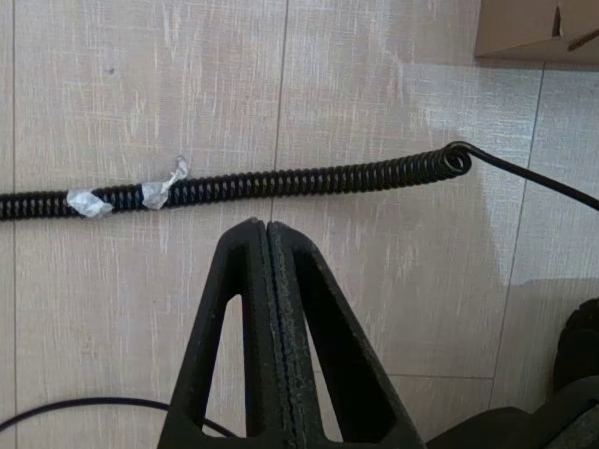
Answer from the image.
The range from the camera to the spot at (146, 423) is 54.3 centimeters.
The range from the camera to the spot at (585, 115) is 55.1 centimeters.
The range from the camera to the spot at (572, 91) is 54.6 centimeters.
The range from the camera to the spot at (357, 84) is 52.7 centimeters.
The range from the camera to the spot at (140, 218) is 51.3 centimeters.
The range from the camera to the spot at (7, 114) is 49.4 centimeters.
